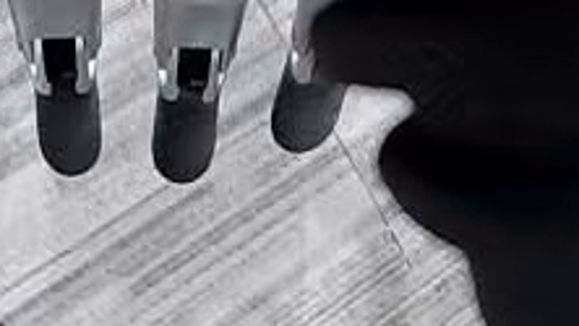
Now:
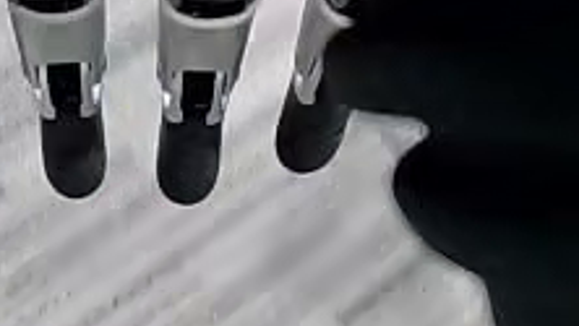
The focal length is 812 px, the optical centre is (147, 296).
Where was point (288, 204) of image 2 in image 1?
[136, 28]
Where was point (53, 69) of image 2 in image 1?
on the gripper
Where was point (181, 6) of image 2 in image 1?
on the gripper
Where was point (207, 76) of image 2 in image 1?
on the gripper
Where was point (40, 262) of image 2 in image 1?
out of view
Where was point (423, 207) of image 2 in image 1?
on the gripper
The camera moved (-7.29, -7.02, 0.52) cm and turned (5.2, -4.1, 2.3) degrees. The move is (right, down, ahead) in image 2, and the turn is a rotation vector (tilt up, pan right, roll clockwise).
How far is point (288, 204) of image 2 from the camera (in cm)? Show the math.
Same point in image 1: (136, 28)
Lens distortion: small
Without the rotation = (136, 28) rotated by (-5.2, 4.1, -2.3) degrees = (185, 107)
Parallax in x = 185 - 288 = -103 px
Pixels from centre = 185 - 147 = 38 px
Depth = (focal length * move right - pixels from centre * move ahead) / parallax = (812 * (-7.29) - 38 * 0.52) / (-103) = (-5919.48 - 19.76) / (-103) = -5939.24 / (-103) = 57.7 cm
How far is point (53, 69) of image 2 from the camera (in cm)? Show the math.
Same point in image 1: it moves with the camera, so can't triangulate
Depth: about 15.4 cm
